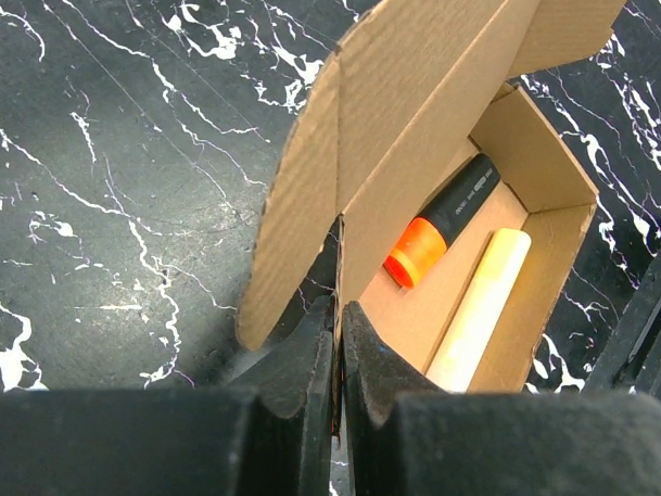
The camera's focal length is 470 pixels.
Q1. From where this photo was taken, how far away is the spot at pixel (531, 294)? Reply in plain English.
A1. Around 26.7 cm.

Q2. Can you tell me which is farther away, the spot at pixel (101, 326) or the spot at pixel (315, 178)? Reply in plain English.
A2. Farther: the spot at pixel (101, 326)

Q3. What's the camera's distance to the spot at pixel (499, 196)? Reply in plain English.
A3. It's about 31.1 cm away.

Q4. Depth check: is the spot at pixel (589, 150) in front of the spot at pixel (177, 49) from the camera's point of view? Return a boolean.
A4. false

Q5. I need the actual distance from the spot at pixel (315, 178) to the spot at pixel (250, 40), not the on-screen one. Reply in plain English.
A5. approx 22.4 cm

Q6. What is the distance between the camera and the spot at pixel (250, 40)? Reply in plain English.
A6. Roughly 28.1 cm from the viewpoint.

